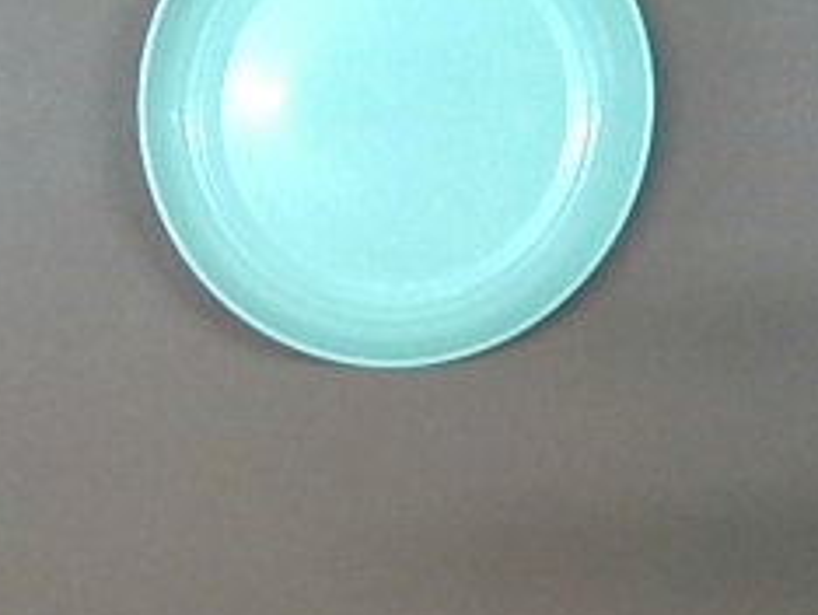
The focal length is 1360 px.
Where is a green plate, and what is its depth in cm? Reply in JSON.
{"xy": [400, 54], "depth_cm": 53.8}
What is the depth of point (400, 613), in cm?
59.0
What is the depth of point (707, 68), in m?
0.539
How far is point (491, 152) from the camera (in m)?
0.543
